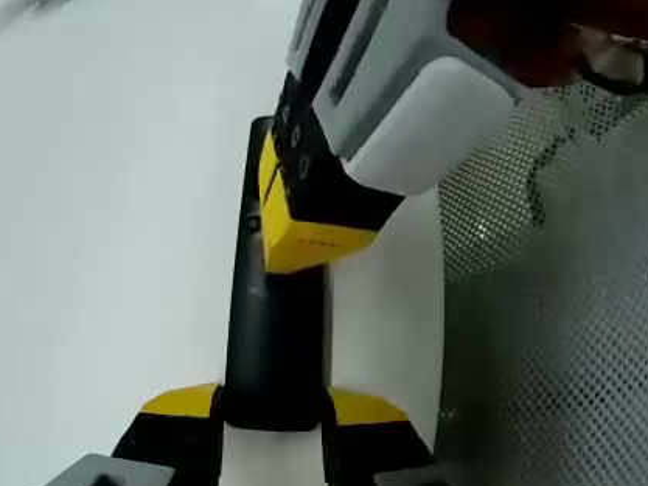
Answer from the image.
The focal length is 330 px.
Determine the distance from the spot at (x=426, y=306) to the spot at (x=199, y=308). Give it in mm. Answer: 108 mm
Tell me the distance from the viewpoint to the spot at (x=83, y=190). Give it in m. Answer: 0.15 m
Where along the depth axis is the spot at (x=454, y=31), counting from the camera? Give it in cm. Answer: 4 cm
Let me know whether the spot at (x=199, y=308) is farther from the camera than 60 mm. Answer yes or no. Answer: yes
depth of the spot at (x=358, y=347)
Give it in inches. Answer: 6 in
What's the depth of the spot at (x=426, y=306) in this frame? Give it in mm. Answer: 155 mm
